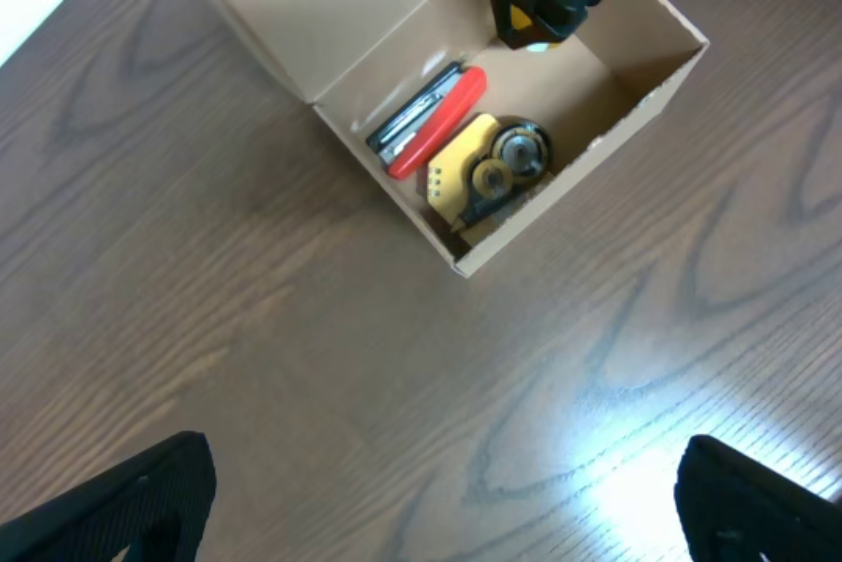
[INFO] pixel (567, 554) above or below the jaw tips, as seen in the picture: below
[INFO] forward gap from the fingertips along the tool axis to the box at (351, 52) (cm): 26.7
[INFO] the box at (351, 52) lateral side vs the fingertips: left
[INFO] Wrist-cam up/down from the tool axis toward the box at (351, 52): up
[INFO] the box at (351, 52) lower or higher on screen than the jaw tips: higher
